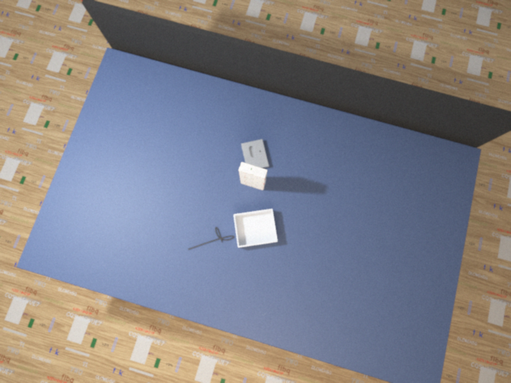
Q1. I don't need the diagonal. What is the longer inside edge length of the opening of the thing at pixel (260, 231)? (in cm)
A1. Roughly 12.1 centimeters.

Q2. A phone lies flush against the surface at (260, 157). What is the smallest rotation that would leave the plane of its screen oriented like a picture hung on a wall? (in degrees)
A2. Roughly 90 degrees.

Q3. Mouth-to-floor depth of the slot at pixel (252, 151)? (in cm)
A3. Roughly 1.0 centimeters.

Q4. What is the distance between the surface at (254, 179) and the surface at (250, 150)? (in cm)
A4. Roughly 17.2 centimeters.

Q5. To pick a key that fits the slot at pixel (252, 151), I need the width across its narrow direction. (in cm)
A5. Roughly 1.8 centimeters.

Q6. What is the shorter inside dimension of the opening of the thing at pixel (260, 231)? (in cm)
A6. Roughly 10.1 centimeters.

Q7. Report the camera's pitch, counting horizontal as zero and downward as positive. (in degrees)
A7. Roughly 79 degrees.

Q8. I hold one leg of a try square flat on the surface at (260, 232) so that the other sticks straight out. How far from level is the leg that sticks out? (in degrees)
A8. Roughly 90 degrees.

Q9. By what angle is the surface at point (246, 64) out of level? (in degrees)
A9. Roughly 90 degrees.

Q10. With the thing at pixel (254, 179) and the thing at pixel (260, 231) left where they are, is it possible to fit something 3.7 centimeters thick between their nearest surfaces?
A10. Yes.

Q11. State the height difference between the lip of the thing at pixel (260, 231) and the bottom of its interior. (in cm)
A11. Roughly 3.2 centimeters.

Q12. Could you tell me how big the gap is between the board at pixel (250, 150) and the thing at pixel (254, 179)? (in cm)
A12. Roughly 1.9 centimeters.

